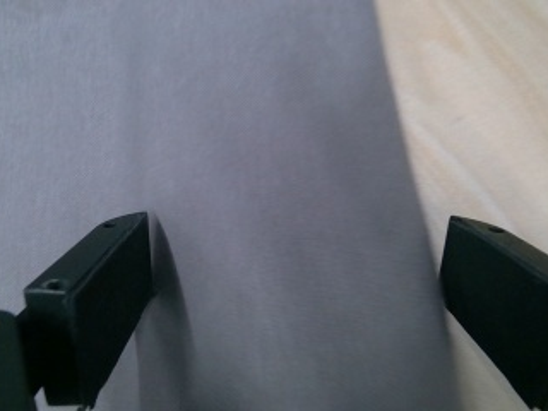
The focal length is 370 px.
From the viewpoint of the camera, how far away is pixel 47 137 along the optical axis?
114 mm

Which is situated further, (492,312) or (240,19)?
(240,19)

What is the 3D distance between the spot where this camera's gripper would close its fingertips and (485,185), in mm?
64

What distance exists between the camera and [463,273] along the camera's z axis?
0.277 feet

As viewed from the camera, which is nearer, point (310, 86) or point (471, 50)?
point (310, 86)

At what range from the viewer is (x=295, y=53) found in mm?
120

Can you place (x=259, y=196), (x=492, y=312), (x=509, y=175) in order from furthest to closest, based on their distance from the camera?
1. (x=509, y=175)
2. (x=259, y=196)
3. (x=492, y=312)

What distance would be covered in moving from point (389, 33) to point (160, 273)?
12.0cm

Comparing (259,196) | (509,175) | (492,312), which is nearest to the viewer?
(492,312)

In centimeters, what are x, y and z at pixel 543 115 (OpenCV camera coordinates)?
(8.9, -3.0, 12.6)

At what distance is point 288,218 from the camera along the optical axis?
0.317 ft

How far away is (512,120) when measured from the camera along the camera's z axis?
0.126 metres

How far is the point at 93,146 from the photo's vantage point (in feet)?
0.365

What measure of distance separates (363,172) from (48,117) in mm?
100

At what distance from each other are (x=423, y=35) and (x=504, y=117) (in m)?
0.042

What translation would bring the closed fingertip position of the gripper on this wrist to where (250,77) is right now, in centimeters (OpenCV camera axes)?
(-1.1, -4.6, 0.2)

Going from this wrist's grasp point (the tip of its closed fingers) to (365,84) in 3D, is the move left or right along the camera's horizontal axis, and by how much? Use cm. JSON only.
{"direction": "right", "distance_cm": 2.5}

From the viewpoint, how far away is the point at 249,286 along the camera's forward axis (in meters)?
0.092

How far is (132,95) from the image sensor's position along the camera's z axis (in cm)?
11.7

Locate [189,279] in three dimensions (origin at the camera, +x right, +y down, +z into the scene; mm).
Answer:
(-22, 19, 93)

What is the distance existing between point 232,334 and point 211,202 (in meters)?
0.034

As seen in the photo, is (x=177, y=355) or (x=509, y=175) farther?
(x=509, y=175)

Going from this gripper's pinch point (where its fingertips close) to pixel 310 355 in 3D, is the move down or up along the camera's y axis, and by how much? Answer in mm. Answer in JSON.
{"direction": "down", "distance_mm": 28}

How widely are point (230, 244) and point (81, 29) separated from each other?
97mm

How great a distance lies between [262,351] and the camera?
87mm

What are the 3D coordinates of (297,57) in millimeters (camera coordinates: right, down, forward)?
(7, -48, 120)

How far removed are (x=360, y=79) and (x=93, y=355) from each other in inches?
4.13
